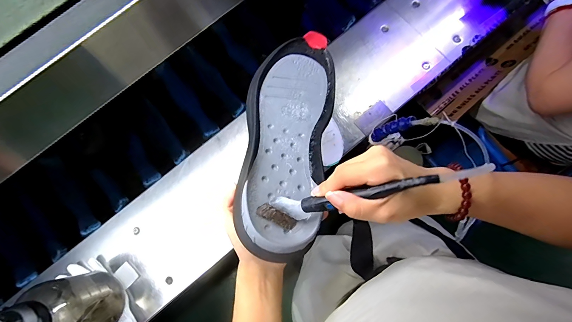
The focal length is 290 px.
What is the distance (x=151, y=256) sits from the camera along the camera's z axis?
670 millimetres

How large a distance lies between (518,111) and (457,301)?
0.693 m

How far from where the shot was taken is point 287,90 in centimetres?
40.6

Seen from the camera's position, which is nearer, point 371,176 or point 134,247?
point 371,176

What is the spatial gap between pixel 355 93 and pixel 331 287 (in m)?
0.458

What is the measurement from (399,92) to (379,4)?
0.255 m

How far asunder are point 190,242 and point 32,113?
1.498 ft

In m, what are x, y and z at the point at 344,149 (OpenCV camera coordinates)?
(0.132, -0.025, 0.662)

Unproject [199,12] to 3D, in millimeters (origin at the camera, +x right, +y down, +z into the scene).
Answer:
(-228, -392, 780)

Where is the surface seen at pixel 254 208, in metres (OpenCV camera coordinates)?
(-0.034, 0.051, 0.318)

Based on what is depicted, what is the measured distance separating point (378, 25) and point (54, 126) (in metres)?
0.828

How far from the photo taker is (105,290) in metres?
0.579

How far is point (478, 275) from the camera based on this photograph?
24.4 centimetres

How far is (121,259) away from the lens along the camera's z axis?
0.660 m

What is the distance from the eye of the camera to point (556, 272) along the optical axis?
41.2 centimetres

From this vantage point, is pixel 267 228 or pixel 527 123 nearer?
pixel 267 228

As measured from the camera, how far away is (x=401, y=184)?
24.3 centimetres

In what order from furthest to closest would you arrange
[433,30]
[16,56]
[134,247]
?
[433,30]
[134,247]
[16,56]

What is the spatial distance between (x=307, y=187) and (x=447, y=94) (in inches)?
27.55

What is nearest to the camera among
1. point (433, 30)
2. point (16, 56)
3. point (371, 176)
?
point (371, 176)

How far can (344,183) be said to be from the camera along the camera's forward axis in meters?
0.263

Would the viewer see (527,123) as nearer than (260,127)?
No

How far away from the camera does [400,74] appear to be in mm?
718
